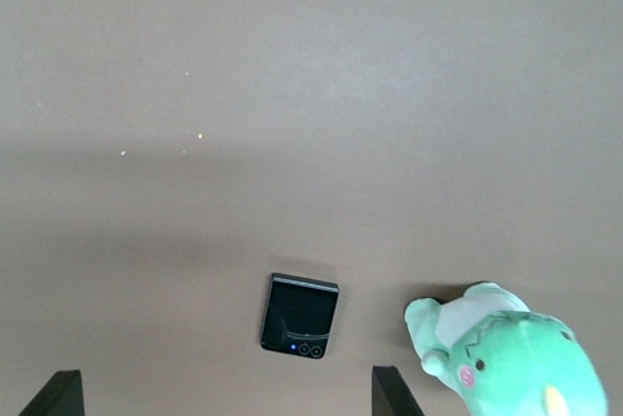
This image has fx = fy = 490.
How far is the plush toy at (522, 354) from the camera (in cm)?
37.6
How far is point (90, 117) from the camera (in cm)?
50.2
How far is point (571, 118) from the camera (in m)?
0.48
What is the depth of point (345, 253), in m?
0.52
